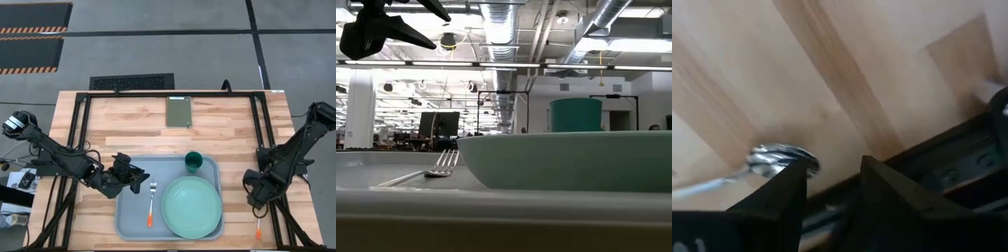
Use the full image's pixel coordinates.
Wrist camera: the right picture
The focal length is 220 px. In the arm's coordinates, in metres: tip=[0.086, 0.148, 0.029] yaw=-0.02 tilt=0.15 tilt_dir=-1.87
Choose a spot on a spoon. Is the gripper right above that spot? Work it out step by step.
Spoon: at (729, 179)
Going straight down, the gripper lands at: (830, 114)
Error right in the picture ≈ -0.085 m
Error up in the picture ≈ -0.065 m
Picture right, in the arm's axes = (cos(yaw), sin(yaw)) = (cos(-0.02), sin(-0.02)) = (1.000, -0.020)
Picture up, in the arm's axes = (-sin(yaw), cos(yaw)) = (0.020, 1.000)
Move = error right * picture right + error up * picture up = -0.085 * (1.000, -0.020) + (-0.065) * (0.020, 1.000) = (-0.086, -0.063) m
Goal = tip + move = (0.086, 0.148) + (-0.086, -0.063) = (0.000, 0.085) m
Distance to move = sqrt((-0.086)^2 + (-0.063)^2) = 0.107 m
Lined up (within 0.02 m)? 0.107 >= 0.02, so no
